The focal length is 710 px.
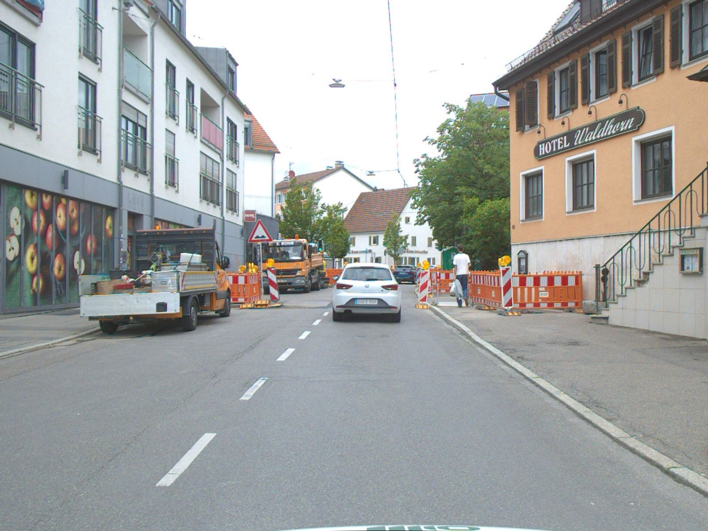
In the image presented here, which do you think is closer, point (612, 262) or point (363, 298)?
point (363, 298)

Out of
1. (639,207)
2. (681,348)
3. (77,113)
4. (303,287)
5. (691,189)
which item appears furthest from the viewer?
(303,287)

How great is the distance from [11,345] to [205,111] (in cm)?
2673

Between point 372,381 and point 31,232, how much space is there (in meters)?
13.2

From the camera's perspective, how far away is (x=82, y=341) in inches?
575

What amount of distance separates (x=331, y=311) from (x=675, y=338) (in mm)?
10678

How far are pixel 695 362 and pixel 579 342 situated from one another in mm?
2858

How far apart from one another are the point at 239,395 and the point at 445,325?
32.9 ft

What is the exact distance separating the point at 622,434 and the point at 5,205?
635 inches

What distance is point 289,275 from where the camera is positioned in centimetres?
3433

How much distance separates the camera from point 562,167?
2098 cm

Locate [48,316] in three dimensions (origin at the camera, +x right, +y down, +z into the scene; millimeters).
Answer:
(-8298, 1305, 19803)

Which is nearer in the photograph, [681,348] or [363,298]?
[681,348]

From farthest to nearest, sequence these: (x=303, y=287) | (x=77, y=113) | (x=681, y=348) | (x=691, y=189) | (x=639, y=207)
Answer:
(x=303, y=287) > (x=77, y=113) > (x=639, y=207) > (x=691, y=189) > (x=681, y=348)

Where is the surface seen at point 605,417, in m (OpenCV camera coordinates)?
(2.49, 1.44, 7.00)

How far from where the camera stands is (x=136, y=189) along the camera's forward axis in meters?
26.3

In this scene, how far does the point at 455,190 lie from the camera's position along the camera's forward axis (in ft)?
108

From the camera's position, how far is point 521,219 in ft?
77.0

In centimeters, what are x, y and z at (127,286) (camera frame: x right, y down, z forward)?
(-468, 41, 1505)

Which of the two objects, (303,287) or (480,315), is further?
(303,287)

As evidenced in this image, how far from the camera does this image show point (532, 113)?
2228 cm

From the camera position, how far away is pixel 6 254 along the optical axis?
699 inches

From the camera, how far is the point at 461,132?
35.3 metres
